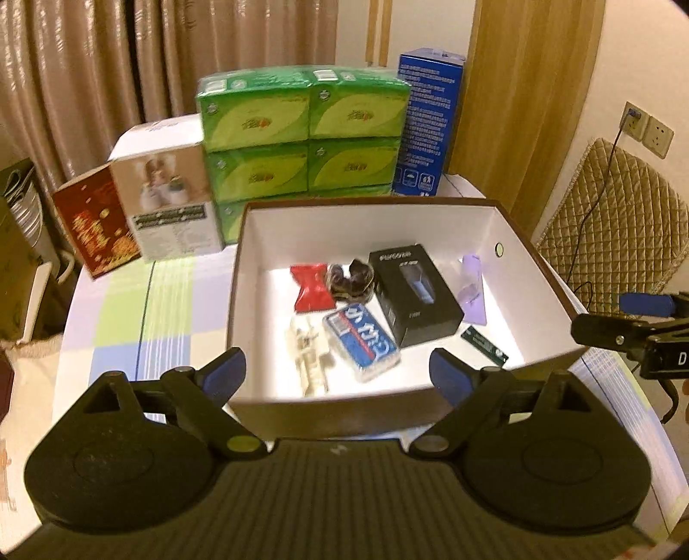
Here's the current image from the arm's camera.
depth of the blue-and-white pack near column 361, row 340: 0.345 meters
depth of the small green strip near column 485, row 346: 0.373 meters
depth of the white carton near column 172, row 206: 0.390 meters
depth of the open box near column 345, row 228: 0.411 meters
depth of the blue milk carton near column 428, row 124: 0.422 meters
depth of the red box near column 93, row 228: 0.354 meters
